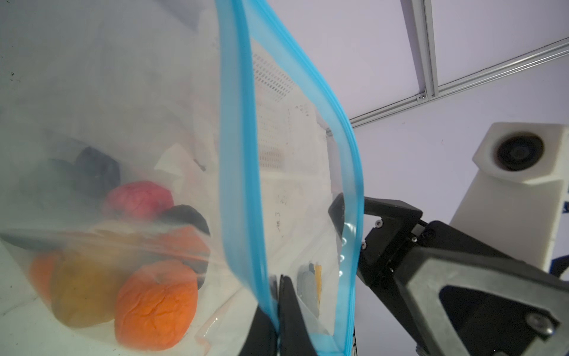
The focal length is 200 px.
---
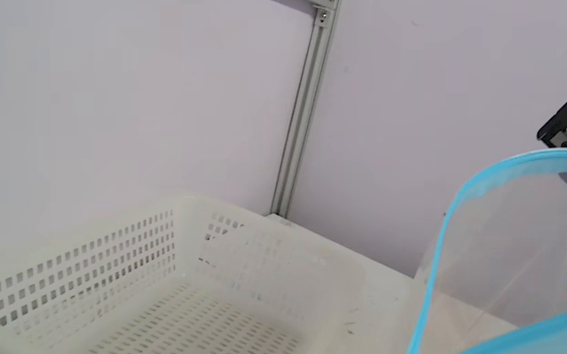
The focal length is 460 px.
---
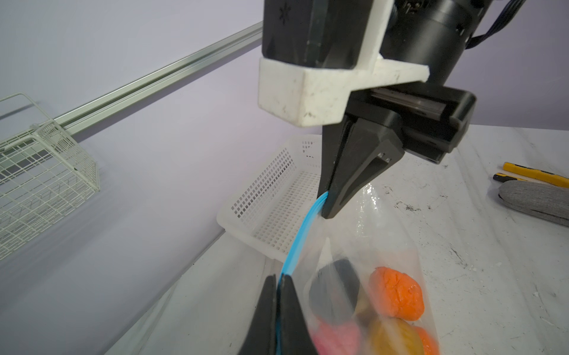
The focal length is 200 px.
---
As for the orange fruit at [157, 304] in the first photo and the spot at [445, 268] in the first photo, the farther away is the orange fruit at [157, 304] in the first photo.
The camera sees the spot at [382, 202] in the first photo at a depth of 146 millimeters.
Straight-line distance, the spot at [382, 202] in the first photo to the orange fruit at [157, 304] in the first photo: 231 millimeters.
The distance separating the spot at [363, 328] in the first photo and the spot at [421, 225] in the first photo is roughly 785 millimeters.
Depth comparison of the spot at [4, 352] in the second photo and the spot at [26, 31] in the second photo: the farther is the spot at [26, 31] in the second photo.
